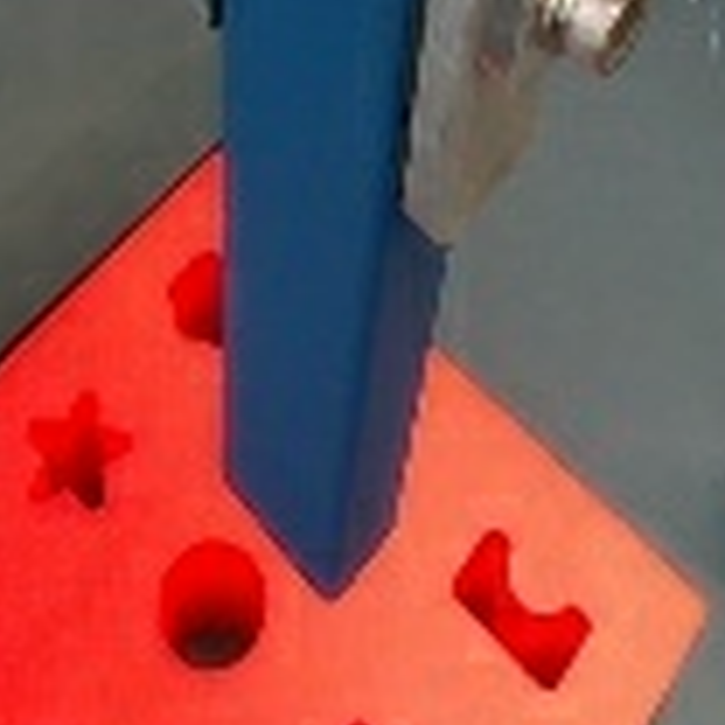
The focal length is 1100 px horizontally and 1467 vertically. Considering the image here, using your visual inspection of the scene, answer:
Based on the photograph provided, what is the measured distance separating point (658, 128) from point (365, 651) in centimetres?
28.0

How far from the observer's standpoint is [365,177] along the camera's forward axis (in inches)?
5.63

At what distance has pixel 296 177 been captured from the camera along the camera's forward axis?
154mm

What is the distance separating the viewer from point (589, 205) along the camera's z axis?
1.693ft

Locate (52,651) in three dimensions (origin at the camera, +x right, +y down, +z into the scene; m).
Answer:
(-0.100, 0.070, 0.348)

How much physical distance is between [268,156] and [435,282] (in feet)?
0.11

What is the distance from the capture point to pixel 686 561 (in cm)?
43.9

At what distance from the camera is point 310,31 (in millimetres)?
136

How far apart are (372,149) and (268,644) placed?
0.24 m

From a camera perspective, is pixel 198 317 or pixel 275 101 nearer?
pixel 275 101

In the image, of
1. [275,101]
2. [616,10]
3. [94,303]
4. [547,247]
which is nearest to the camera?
[616,10]

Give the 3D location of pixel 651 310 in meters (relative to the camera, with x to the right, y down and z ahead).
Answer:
(0.127, -0.018, 0.493)

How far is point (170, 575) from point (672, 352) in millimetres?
236

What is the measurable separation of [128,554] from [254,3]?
9.78 inches

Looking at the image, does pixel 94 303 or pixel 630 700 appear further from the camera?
pixel 94 303

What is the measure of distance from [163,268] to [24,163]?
3.24 inches

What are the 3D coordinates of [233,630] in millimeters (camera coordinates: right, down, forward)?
(-47, 73, 398)

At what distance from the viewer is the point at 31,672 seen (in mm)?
345

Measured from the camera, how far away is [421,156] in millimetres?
137

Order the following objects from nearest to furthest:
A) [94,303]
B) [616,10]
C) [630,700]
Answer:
[616,10], [630,700], [94,303]

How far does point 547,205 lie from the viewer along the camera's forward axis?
0.51 metres

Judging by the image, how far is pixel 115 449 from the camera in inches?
15.33
